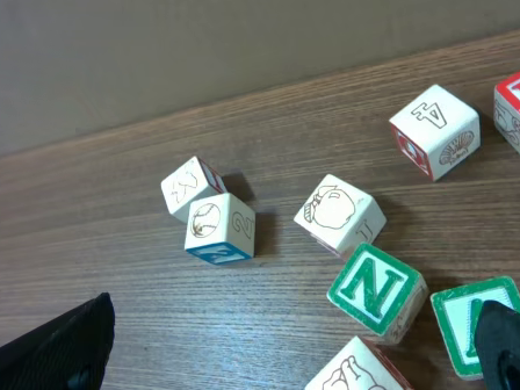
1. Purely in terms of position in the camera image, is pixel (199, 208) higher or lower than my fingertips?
Higher
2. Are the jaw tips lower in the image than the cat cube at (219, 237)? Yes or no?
Yes
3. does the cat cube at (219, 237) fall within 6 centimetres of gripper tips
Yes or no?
No
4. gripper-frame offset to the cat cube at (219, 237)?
4.0 centimetres left / 4.1 centimetres down / 9.9 centimetres forward
